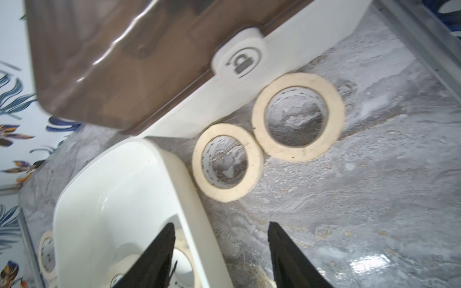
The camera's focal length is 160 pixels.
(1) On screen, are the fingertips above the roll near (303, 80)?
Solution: No.
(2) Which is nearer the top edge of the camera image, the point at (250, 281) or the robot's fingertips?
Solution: The robot's fingertips are nearer the top of the camera image than the point at (250, 281).
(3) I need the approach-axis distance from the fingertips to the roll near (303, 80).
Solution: Still 0.169 metres.
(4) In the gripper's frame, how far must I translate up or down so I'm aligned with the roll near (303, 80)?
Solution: You'd move 0.059 metres up.
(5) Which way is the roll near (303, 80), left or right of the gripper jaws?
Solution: Easy: right.
